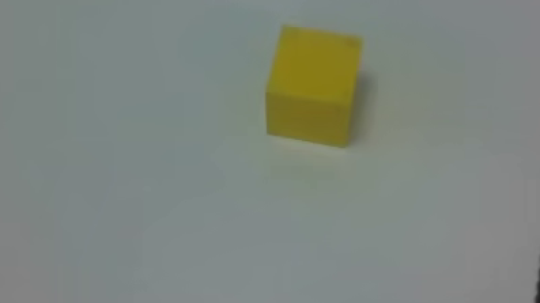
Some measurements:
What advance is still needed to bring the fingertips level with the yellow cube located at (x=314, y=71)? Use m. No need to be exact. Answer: roughly 0.26 metres
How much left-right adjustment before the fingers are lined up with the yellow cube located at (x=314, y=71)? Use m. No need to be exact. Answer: right: 0.06 metres
